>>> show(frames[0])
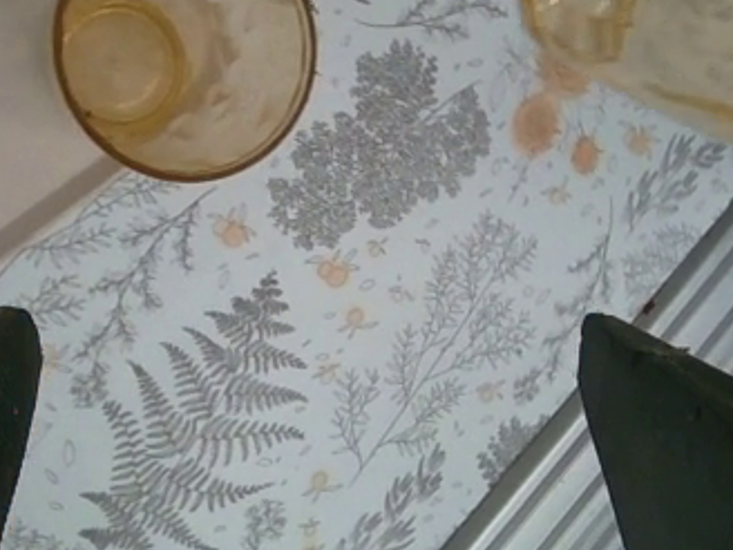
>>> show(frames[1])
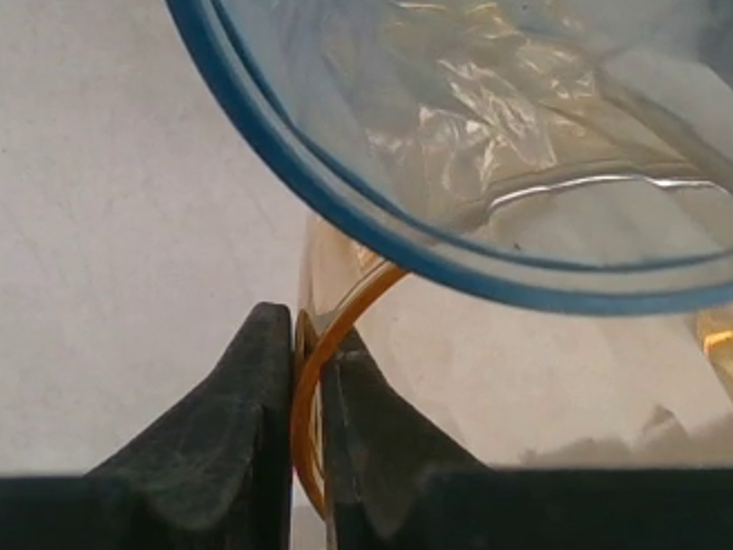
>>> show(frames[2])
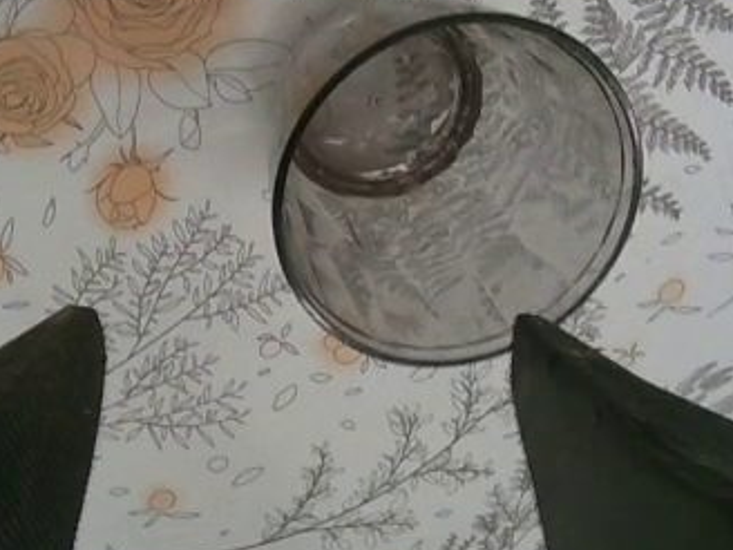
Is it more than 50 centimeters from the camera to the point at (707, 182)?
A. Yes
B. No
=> B. No
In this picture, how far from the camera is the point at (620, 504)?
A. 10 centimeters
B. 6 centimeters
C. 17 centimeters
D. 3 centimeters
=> A. 10 centimeters
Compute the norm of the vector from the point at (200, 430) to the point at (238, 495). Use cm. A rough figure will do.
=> 3 centimeters
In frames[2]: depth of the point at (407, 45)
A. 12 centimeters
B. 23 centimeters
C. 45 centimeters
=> B. 23 centimeters
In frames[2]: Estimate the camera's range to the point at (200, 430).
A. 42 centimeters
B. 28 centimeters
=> B. 28 centimeters
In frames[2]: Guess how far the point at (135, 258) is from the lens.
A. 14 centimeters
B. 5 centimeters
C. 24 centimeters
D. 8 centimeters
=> C. 24 centimeters
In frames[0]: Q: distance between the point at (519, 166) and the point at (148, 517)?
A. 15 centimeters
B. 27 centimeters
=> B. 27 centimeters
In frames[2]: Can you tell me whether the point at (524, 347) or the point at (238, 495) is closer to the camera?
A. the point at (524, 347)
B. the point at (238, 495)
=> A. the point at (524, 347)
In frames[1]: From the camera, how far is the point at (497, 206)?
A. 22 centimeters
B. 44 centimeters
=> A. 22 centimeters
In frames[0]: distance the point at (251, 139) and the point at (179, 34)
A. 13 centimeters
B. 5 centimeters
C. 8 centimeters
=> A. 13 centimeters
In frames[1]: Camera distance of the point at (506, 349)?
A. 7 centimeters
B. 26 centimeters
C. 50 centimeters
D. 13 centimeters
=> B. 26 centimeters
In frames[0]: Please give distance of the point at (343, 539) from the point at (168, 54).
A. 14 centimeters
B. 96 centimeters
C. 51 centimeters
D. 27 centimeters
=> D. 27 centimeters
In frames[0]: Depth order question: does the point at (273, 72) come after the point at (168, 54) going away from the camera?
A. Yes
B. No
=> B. No
